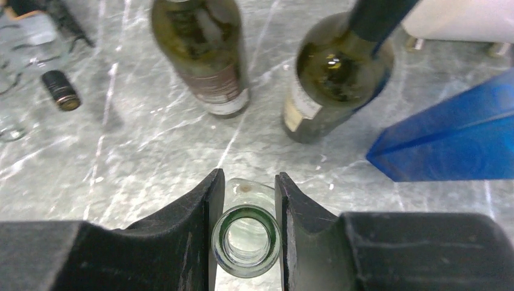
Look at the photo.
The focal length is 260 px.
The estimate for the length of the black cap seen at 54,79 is 5.5 cm.
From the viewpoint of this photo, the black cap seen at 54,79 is 32.9 cm away.
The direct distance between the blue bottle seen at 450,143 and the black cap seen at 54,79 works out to 44.1 cm.
